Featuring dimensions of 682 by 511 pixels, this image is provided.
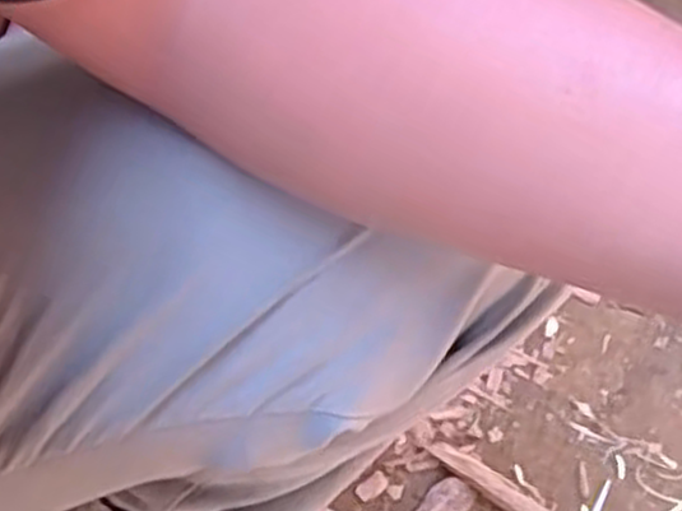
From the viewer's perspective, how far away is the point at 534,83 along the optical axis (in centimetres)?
24.7

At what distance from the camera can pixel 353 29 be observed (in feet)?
0.877

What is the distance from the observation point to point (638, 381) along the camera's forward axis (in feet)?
2.665

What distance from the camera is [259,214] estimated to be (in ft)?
1.080

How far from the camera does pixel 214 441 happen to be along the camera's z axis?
379 millimetres

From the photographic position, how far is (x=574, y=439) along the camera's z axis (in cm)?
79.1

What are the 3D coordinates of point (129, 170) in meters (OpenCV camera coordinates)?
(-0.072, -0.028, 0.345)

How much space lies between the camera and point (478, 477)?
75.3 cm

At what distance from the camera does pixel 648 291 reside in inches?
9.95

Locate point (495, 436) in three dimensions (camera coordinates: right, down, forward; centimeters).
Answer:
(12.3, 14.5, 78.7)

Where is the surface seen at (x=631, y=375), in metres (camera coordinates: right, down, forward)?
(0.237, 0.099, 0.814)

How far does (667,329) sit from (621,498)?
15.8 cm

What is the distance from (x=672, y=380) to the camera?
32.17 inches
